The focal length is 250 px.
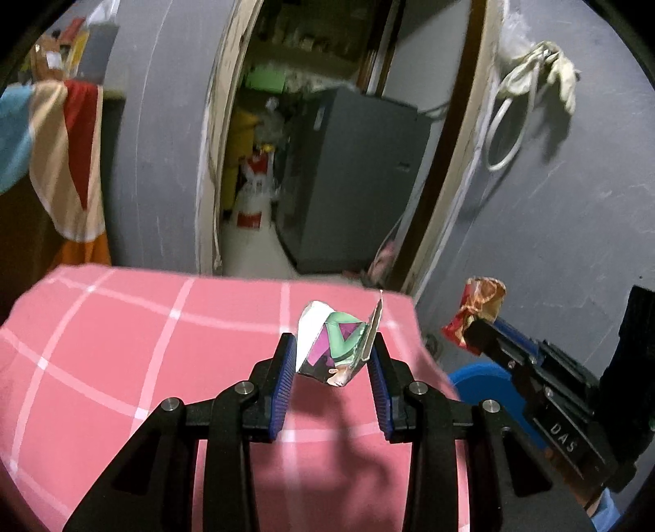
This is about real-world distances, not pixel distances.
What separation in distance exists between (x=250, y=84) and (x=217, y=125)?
3.787 feet

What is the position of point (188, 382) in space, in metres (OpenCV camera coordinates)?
(-0.105, 0.079, 0.153)

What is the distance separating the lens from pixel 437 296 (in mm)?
940

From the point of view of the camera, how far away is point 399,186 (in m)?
1.063

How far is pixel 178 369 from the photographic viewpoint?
0.159 meters

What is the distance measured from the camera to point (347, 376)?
0.367ft

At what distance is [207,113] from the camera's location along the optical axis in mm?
405

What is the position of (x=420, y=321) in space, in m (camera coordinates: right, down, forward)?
(0.391, 0.193, 1.012)

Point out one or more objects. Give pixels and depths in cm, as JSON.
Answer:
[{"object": "foil wrapper", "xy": [336, 343], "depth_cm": 11.9}, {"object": "worktop", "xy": [122, 368], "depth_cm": 13.5}]

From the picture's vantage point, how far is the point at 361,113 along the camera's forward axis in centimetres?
80.7

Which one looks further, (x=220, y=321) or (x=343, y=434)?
(x=220, y=321)

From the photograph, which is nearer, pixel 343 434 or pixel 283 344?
pixel 283 344

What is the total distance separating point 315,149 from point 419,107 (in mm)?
651

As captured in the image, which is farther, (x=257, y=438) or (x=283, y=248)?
(x=283, y=248)

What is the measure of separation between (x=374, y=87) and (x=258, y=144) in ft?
2.964

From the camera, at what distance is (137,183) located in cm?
42.2

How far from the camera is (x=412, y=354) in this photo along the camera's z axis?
21.4 centimetres

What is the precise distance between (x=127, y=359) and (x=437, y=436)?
21.0 centimetres
